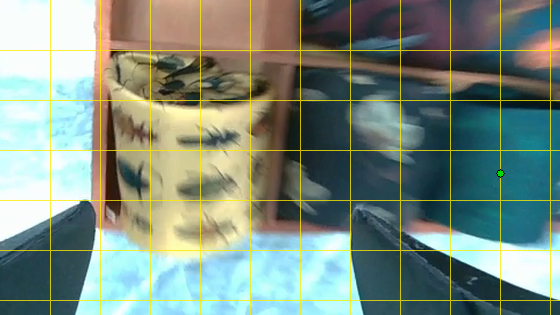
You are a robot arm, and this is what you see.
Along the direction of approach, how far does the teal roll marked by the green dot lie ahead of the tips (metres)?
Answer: 0.062 meters
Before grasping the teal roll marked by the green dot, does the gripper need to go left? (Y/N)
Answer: N
